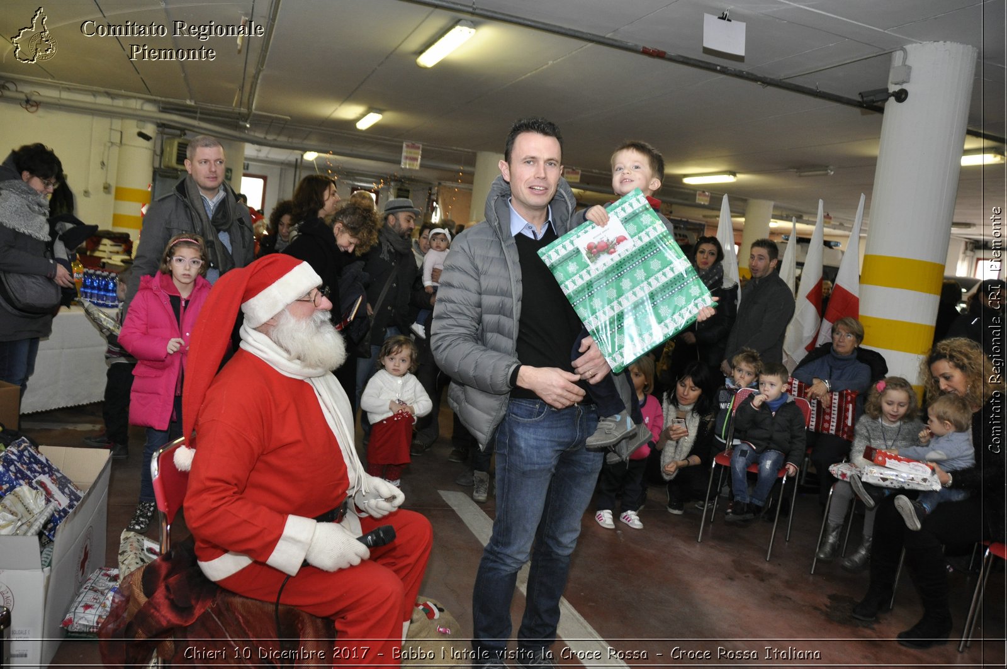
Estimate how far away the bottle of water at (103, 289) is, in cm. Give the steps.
Edges: (108, 272), (102, 307)
Actual size ≈ 29.3 cm
Size in pixels = sqrt((108 - 102)^2 + (307 - 272)^2) = 36 px
Focal length ≈ 710 px
Depth = focal length * actual size / size in pixels = 710 * 29.3 / 36 = 577.9 cm
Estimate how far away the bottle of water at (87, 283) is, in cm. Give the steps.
Edges: (90, 269), (88, 301)
Actual size ≈ 26.1 cm
Size in pixels = sqrt((90 - 88)^2 + (301 - 269)^2) = 32 px
Depth = focal length * actual size / size in pixels = 710 * 26.1 / 32 = 579.1 cm
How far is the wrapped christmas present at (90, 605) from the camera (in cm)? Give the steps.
Edges: (114, 568), (74, 634)
Actual size ≈ 28.5 cm
Size in pixels = sqrt((114 - 74)^2 + (634 - 568)^2) = 77 px
Depth = focal length * actual size / size in pixels = 710 * 28.5 / 77 = 262.8 cm
